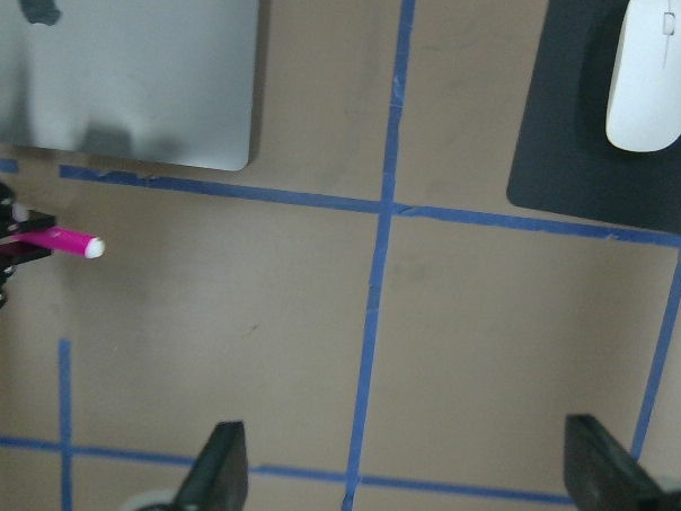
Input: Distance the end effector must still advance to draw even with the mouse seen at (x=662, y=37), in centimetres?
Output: 21.8 centimetres ahead.
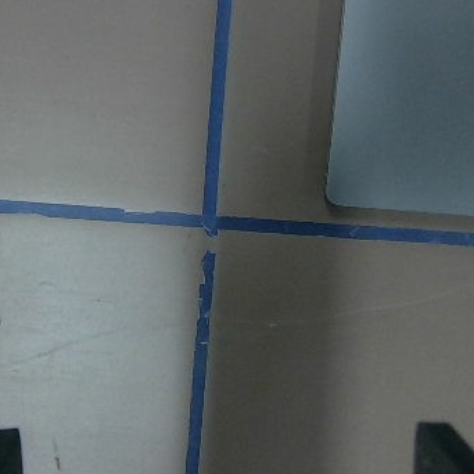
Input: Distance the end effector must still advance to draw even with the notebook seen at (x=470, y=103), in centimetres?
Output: 30.2 centimetres ahead.
